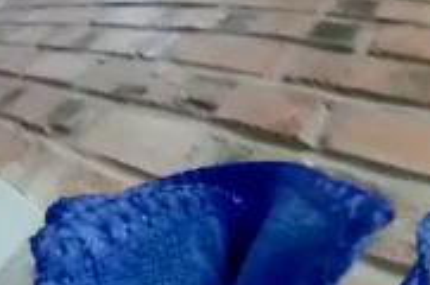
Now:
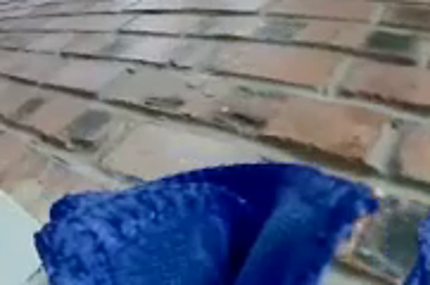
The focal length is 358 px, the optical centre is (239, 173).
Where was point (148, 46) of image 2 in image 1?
[117, 37]
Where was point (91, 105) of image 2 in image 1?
[67, 94]
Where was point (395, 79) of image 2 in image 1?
[333, 65]
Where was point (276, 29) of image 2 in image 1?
[233, 20]
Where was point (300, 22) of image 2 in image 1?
[255, 13]
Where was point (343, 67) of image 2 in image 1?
[288, 55]
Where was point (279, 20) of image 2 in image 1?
[236, 11]
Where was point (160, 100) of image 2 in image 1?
[127, 89]
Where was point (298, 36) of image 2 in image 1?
[251, 27]
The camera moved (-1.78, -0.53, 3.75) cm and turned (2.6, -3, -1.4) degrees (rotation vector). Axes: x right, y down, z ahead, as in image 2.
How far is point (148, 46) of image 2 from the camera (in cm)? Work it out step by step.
In image 1: (117, 37)
Lens distortion: too large to triangulate
Estimated depth ≈ 36.7 cm
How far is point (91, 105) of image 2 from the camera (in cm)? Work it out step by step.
In image 1: (67, 94)
Lens distortion: too large to triangulate
Estimated depth ≈ 30.2 cm
